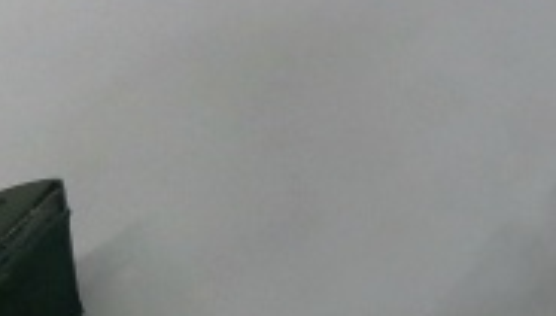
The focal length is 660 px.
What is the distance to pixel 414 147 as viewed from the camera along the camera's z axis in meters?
0.116

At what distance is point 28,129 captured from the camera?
4.68 inches

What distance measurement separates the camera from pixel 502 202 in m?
0.111

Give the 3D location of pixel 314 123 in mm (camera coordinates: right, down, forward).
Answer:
(7, -6, 119)

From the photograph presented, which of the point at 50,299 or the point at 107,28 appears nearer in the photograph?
the point at 50,299

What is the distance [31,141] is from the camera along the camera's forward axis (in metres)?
0.118

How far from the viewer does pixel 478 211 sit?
0.360 feet

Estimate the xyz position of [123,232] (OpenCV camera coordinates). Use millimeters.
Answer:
(-25, 12, 109)

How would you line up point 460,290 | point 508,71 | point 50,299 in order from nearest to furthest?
point 50,299
point 460,290
point 508,71

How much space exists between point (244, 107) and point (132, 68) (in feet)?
0.075

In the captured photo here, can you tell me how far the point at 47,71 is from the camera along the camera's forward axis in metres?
0.125

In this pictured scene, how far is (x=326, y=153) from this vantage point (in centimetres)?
11.6

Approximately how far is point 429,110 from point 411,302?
36 millimetres

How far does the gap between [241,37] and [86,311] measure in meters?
0.058

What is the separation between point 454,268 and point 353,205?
20 mm

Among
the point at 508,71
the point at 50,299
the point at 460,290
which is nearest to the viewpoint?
the point at 50,299

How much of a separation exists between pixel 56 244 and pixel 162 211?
0.028 meters

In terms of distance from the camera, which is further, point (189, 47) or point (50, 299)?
point (189, 47)

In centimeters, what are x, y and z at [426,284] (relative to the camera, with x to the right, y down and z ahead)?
(2.4, 2.0, 10.3)

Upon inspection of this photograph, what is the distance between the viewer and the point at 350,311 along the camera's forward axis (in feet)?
0.332

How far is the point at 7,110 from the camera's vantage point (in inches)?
4.76

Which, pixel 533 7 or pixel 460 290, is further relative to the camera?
pixel 533 7
